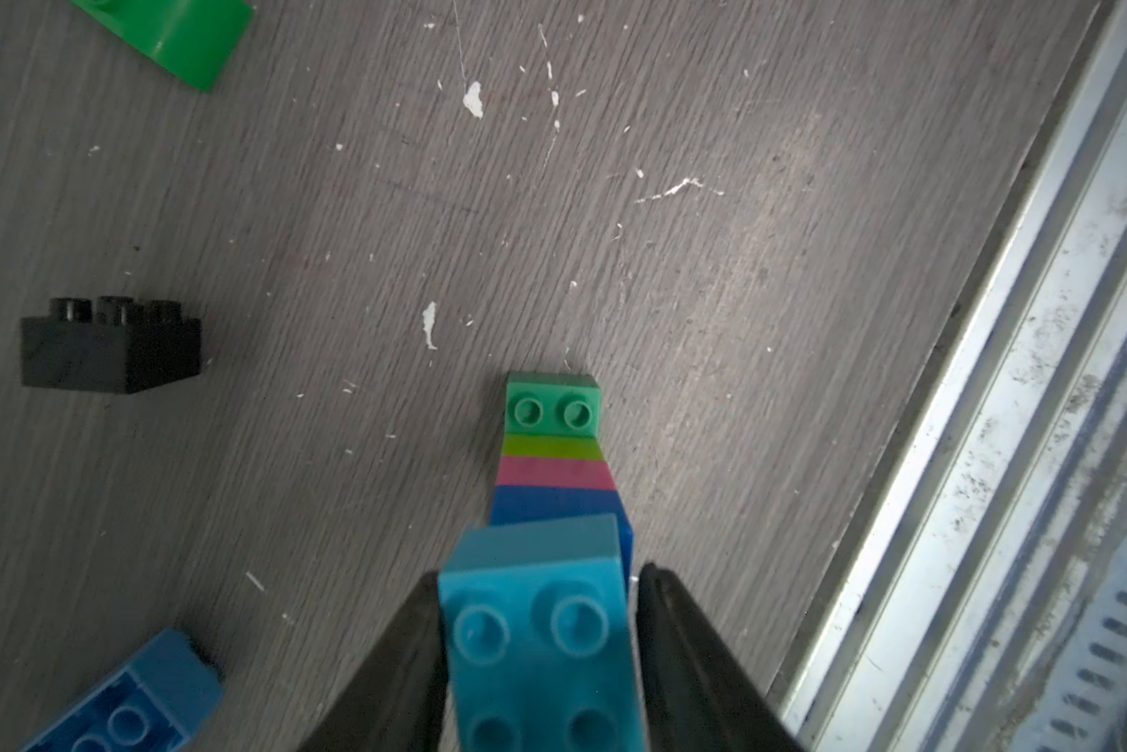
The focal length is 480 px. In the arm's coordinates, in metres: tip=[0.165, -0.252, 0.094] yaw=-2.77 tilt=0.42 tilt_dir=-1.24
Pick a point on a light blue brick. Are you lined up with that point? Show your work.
Light blue brick: pixel (540, 644)
Where the gripper would land: (540, 600)
Gap right in the picture: about 0.000 m
Gap up in the picture: about 0.004 m
Picture right, in the arm's axes = (cos(yaw), sin(yaw)) = (cos(-2.77), sin(-2.77)) = (-0.932, -0.363)
Picture up, in the arm's axes = (-sin(yaw), cos(yaw)) = (0.363, -0.932)
Move = gap right * picture right + gap up * picture up = 0.000 * (-0.932, -0.363) + 0.004 * (0.363, -0.932) = (0.001, -0.004) m
Target = tip + move = (0.165, -0.252) + (0.001, -0.004) = (0.166, -0.256) m
Distance to move = sqrt(0.001^2 + (-0.004)^2) = 0.004 m
Lined up (within 0.02 m)? 0.004 < 0.02, so yes
